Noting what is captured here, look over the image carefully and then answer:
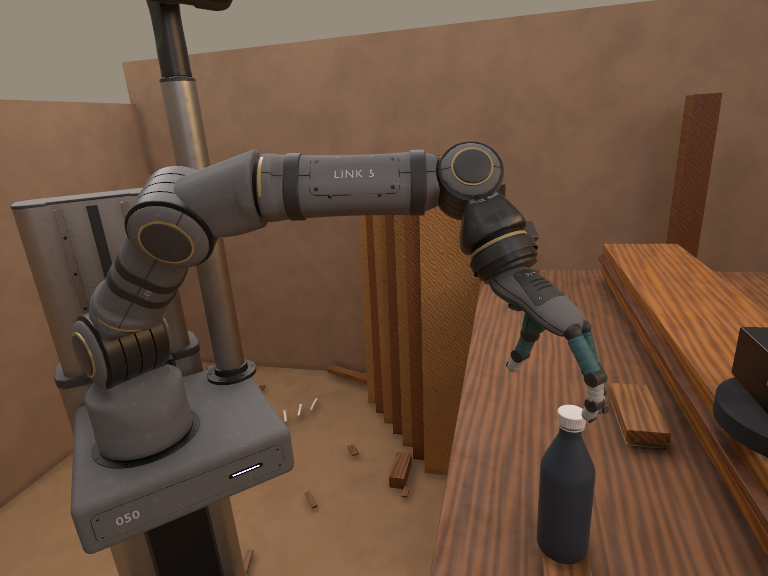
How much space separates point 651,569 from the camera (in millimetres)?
535

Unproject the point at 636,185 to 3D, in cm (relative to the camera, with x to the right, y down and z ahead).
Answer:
(108.1, -43.9, 203.7)

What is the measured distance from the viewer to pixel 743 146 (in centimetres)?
189.8

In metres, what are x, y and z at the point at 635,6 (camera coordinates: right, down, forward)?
(0.969, -1.085, 1.833)

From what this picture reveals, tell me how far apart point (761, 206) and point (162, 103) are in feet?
9.174

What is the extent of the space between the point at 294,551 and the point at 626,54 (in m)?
2.221

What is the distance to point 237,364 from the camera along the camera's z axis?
875mm

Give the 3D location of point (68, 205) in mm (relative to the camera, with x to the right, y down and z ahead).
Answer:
(-496, -130, 748)

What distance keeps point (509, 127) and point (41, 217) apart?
1825mm

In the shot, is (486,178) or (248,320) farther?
(248,320)

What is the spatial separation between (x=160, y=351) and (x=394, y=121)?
1784 millimetres

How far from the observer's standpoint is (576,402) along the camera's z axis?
0.852 m

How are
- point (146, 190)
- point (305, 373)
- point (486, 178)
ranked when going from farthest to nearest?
1. point (305, 373)
2. point (146, 190)
3. point (486, 178)

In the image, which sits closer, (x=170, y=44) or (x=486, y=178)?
(x=486, y=178)

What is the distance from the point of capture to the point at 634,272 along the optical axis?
116.9cm

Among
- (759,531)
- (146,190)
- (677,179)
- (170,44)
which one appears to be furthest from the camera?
(677,179)

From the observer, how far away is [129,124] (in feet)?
8.006

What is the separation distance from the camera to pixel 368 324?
2288 millimetres

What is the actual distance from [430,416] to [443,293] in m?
0.490

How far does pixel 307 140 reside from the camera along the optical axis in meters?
2.320

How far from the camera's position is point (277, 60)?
7.312 feet

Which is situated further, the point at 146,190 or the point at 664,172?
the point at 664,172

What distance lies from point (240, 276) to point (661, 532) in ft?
7.907
